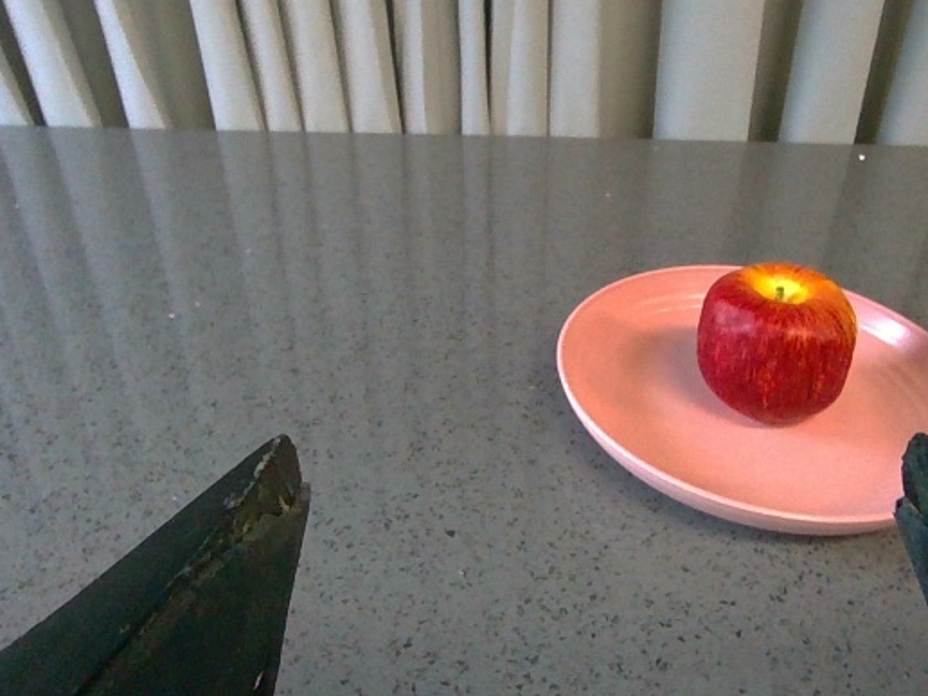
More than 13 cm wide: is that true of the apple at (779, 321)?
No.

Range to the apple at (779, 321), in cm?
30.4 cm.

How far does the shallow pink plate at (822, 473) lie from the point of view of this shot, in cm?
31.4 cm.

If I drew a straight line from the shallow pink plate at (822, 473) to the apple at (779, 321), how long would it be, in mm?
72 mm.

